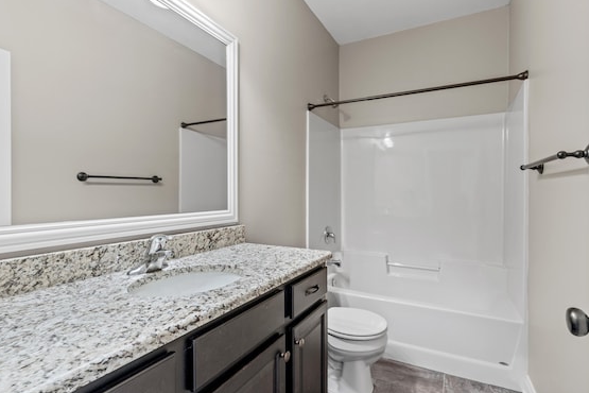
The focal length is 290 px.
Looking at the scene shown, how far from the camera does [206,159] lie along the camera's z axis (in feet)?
4.56

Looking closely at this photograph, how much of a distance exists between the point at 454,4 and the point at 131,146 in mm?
2550

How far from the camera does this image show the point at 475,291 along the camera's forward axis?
2300mm

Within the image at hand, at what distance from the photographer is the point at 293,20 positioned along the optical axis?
2062 millimetres

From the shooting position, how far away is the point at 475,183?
7.74 ft

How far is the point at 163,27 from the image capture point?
1211 millimetres

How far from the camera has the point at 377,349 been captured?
160 cm

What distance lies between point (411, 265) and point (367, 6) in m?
2.22

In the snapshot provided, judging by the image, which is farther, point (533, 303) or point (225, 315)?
point (533, 303)

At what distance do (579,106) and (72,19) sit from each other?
172 centimetres

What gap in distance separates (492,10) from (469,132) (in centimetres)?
100

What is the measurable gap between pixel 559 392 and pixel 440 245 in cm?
139

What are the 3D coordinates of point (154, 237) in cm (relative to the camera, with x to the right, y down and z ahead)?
(-49, 14, 106)

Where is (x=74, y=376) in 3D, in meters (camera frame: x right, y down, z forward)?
(-0.32, 0.27, 0.45)

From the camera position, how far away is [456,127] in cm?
242

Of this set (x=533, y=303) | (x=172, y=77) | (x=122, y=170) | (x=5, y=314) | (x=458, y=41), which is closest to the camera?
(x=5, y=314)

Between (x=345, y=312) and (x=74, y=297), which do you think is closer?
(x=74, y=297)

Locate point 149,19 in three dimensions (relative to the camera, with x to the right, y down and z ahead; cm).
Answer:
(-57, -70, 115)

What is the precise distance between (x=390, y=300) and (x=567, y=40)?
1.71 m

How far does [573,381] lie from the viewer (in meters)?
1.03

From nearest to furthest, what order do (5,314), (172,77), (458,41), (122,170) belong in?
(5,314) → (122,170) → (172,77) → (458,41)

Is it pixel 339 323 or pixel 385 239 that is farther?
pixel 385 239

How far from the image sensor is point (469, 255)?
7.80ft
